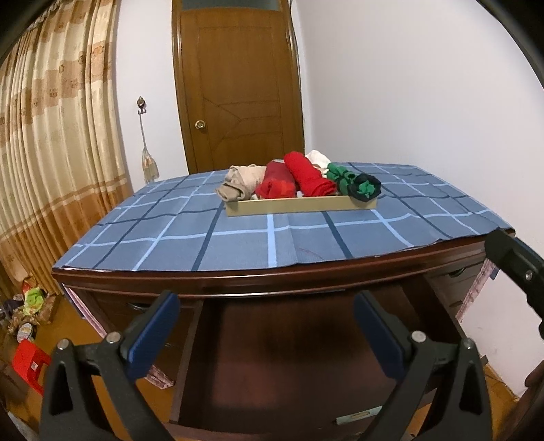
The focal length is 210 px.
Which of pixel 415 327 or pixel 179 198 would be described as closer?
pixel 415 327

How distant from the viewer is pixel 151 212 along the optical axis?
45.9 centimetres

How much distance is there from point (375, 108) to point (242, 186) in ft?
3.047

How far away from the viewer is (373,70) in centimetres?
78.5

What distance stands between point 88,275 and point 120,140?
3.999 ft

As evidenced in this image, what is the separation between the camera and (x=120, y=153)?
1.044 m

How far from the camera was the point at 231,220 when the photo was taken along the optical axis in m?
0.387

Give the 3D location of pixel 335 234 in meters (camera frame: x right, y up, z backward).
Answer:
(0.099, -0.022, -0.316)

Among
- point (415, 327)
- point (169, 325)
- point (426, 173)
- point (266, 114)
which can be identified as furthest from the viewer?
point (266, 114)

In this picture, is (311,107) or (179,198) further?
(311,107)

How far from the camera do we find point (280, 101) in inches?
53.96

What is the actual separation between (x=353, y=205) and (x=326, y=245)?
142mm

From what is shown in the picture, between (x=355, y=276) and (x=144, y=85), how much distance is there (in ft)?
4.992

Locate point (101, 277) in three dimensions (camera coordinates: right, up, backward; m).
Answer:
(-0.286, -0.092, -0.256)

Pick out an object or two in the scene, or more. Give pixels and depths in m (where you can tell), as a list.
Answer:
- dark wooden drawer [299,358]: 0.273 m
- brown door [237,85]: 1.212 m
- red stool [28,365]
- bright red roll [307,177]: 0.435 m
- shallow beige tray [299,206]: 0.391 m

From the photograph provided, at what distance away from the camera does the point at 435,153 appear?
636mm

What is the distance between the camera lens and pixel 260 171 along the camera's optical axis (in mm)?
495

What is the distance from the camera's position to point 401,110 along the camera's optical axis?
2.413 ft
